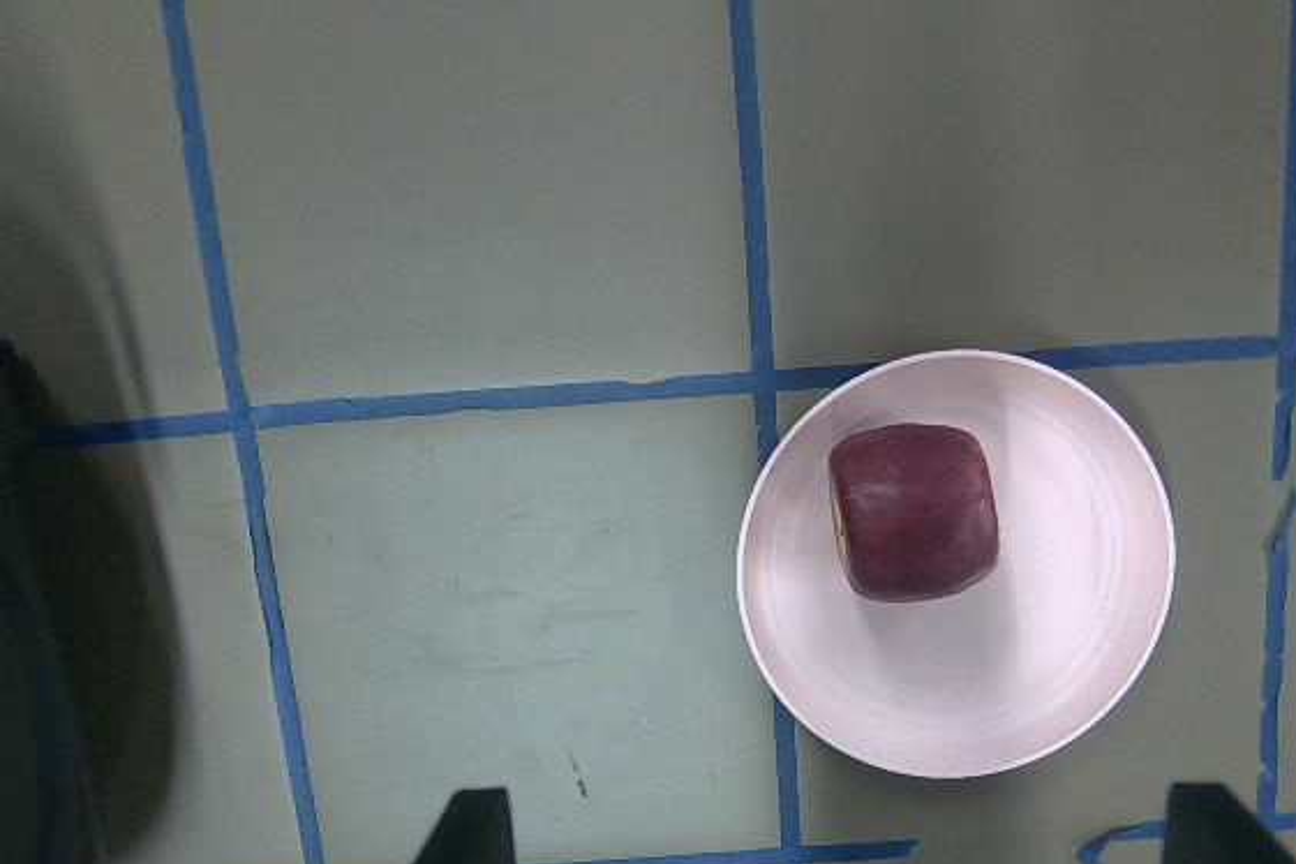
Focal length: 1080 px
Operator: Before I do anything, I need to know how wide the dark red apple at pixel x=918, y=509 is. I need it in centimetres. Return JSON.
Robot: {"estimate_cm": 6.5}
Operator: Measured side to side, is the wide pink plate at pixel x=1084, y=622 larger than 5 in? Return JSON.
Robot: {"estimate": true}
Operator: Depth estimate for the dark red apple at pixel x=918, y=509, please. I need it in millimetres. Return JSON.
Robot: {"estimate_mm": 423}
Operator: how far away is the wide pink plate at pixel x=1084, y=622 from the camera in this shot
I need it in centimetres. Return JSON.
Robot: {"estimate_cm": 50.8}
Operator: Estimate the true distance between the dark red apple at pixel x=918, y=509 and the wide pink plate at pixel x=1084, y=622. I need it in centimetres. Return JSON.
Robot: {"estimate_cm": 13.4}
